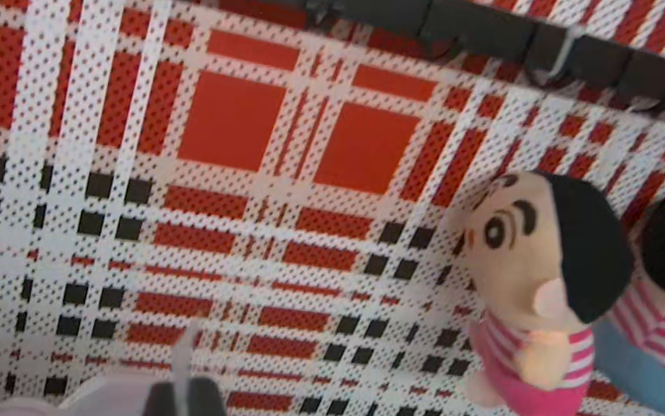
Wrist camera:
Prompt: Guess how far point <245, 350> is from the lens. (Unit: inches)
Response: 20.1in

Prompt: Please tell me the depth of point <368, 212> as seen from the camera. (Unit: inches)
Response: 18.8in

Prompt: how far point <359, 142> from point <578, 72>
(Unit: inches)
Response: 5.9in

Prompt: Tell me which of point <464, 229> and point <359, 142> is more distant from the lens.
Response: Point <464, 229>

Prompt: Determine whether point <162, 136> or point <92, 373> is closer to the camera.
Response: Point <162, 136>

